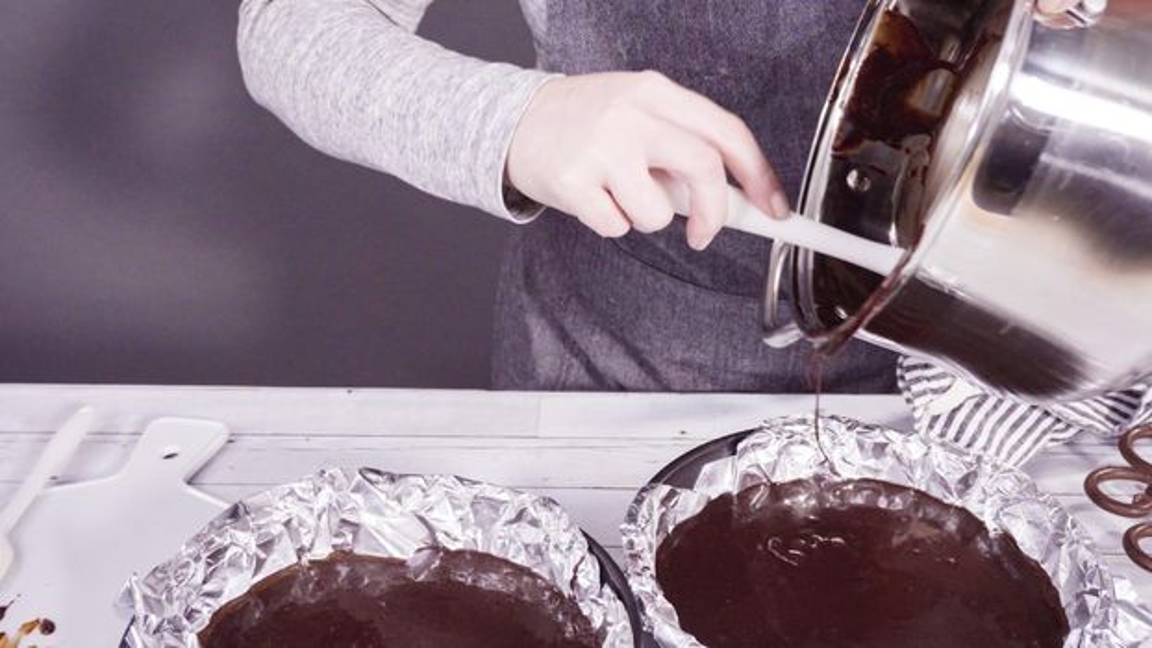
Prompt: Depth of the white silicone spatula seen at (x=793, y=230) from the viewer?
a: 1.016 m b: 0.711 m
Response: a

